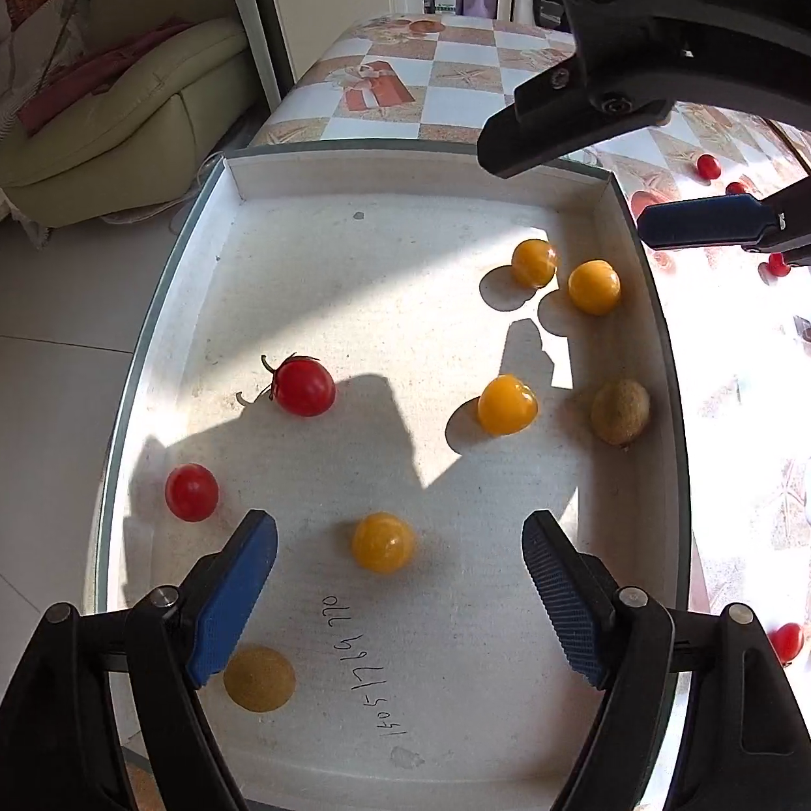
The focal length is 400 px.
Q1. Viewed from the camera, which direction does the glossy yellow tomato at (509, 406) move if it trades places with the red tomato at (190, 491): right or left?
(A) left
(B) right
A1. (A) left

Q2. Sweeping the gripper from the image's left edge toward its right edge, which object does it meet first, the red tomato at (190, 491) or the glossy yellow tomato at (509, 406)?
(A) the red tomato
(B) the glossy yellow tomato
A2. (A) the red tomato

